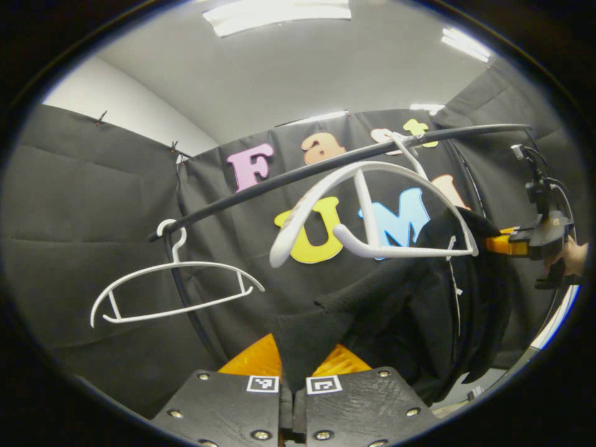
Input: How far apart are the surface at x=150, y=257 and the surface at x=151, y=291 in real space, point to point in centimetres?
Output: About 18.1 cm
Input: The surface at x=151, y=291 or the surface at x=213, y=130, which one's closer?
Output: The surface at x=151, y=291
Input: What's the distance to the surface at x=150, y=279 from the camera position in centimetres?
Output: About 67.3 cm
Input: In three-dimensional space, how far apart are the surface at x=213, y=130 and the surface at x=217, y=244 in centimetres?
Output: About 221.7 cm
